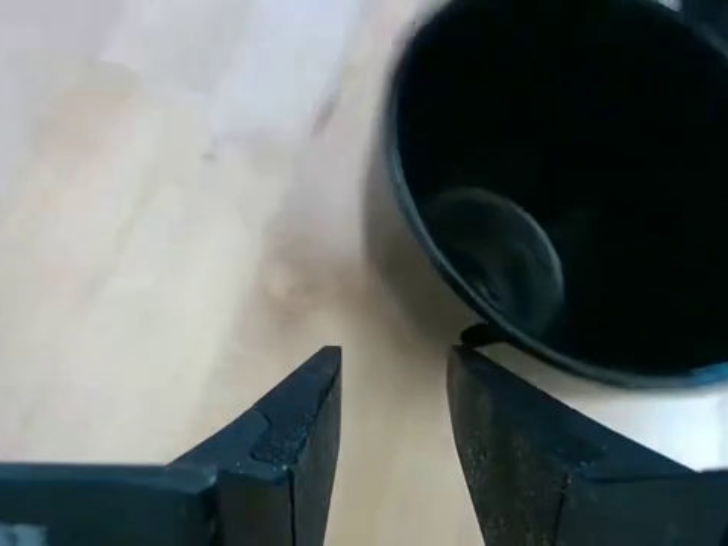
How far off is point (59,301) from whoever took this picture, in cm? A rough figure will do. Spell it out. -> Sixteen centimetres
How far is point (23,213) from where the picture was taken, in cm? A rough figure will do. Spell it out. -> Seventeen centimetres
how far away is point (305,308) from point (469,202)
I need it in cm. A rough figure will do. Spell it out. -> Seven centimetres
Please report the distance between the lens and point (267,269). I need it in cm. A rough figure will do. Spell it out. -> Eighteen centimetres
Guess how far point (305,308) is from the lens. I need it in cm. A rough figure will do. Spell it out. -> Eighteen centimetres
depth of point (25,228)
I need it in cm. A rough figure will do. Spell it out. -> Seventeen centimetres
Give me the range from the camera to point (469,202). I need it in cm. A rough figure will do. Spell it out. -> Eighteen centimetres
